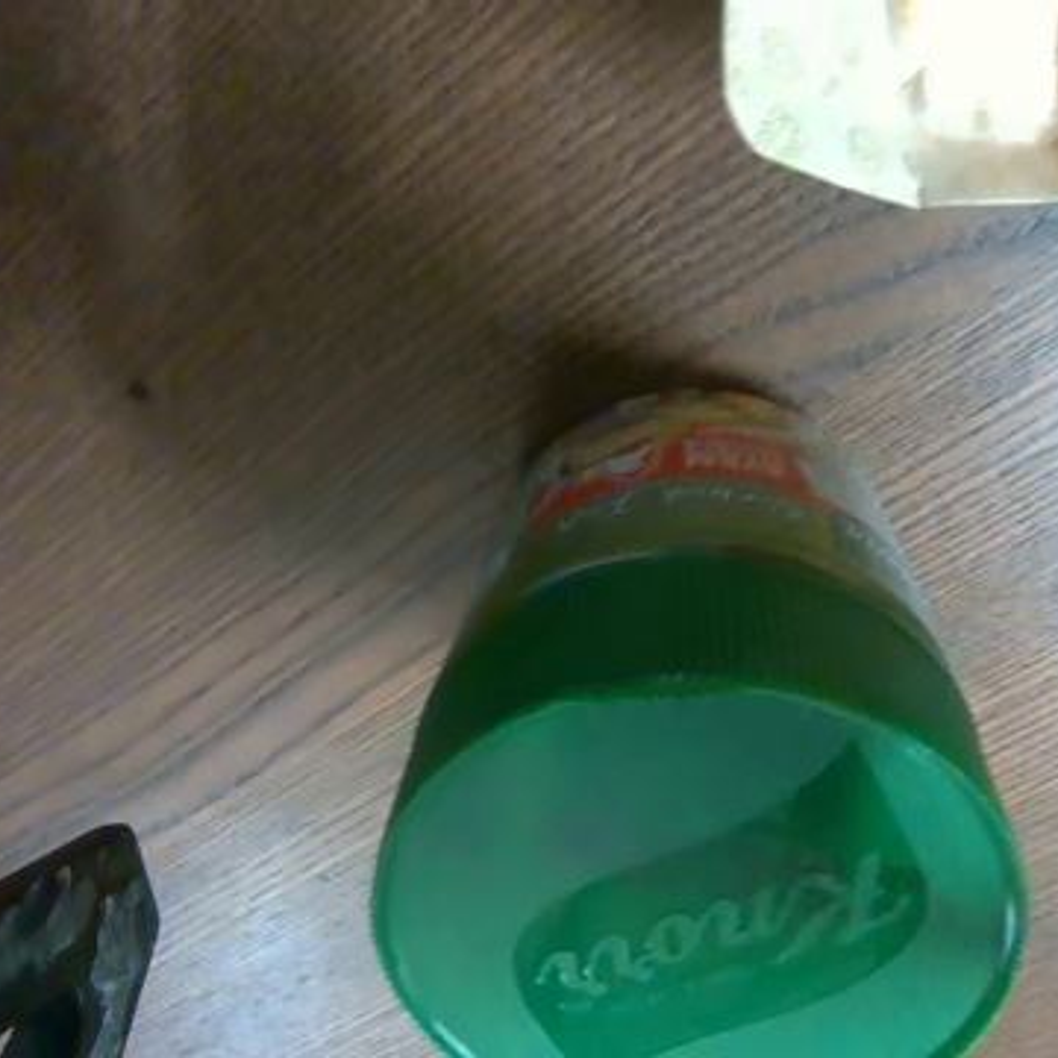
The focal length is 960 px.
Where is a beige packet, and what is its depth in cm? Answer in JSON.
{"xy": [1044, 72], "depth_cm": 10.8}
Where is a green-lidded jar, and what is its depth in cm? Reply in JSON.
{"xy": [703, 794], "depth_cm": 8.7}
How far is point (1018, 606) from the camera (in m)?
0.172
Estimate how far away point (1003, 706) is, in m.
0.182
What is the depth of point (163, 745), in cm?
19.5
